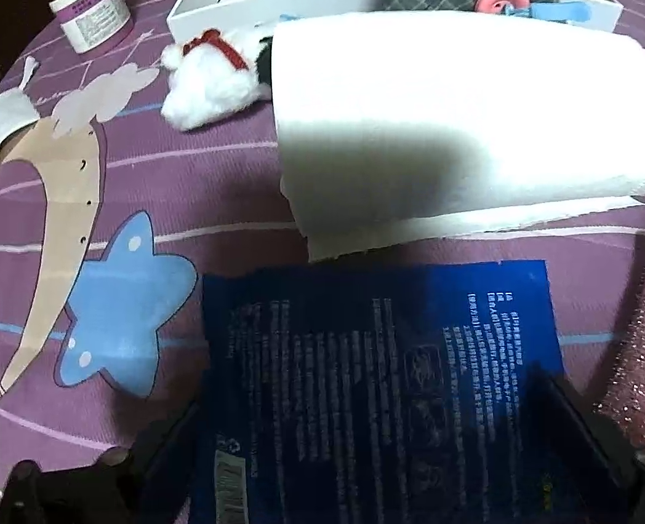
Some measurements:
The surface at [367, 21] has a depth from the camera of 3.6 inches.
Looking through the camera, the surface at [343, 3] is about 6.4 inches away.
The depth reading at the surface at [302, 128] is 3.5 inches.
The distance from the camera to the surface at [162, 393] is 4.8 inches.
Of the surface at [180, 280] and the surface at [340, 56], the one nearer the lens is the surface at [340, 56].
